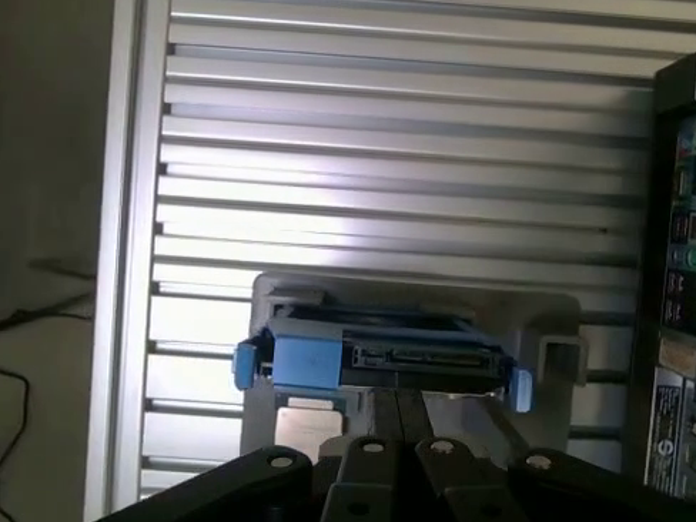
Measured from the camera, the surface at (x=248, y=218) is 373 millimetres away.
The camera sees the surface at (x=669, y=511) at a depth of 87 millimetres.
The estimated depth of the surface at (x=673, y=96) from the camera is 329 millimetres.
The camera is separated from the surface at (x=150, y=331) by 378 millimetres.
The front-to-back separation from the surface at (x=213, y=69) back to the surface at (x=82, y=417) is 852 millimetres.
As the crow flies, the surface at (x=669, y=511) to the surface at (x=248, y=218) is 315 millimetres.
The camera sees the surface at (x=111, y=224) at a depth of 371 millimetres.
